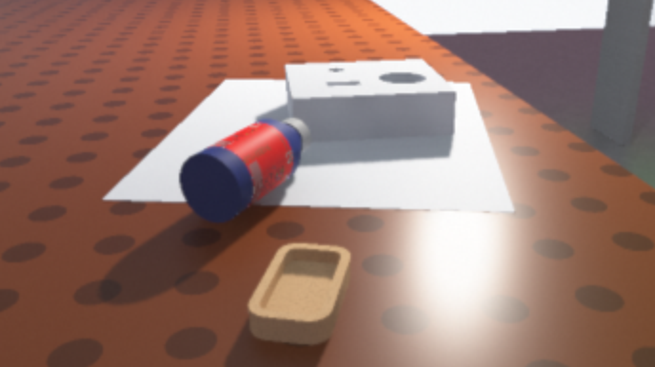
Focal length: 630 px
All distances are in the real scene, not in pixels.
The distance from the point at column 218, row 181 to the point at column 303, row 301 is 11.7 centimeters.
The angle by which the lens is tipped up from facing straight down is 66 deg.
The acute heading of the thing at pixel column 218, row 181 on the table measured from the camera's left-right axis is 63 deg.
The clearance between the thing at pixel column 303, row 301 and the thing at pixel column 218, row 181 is 5.6 centimeters.
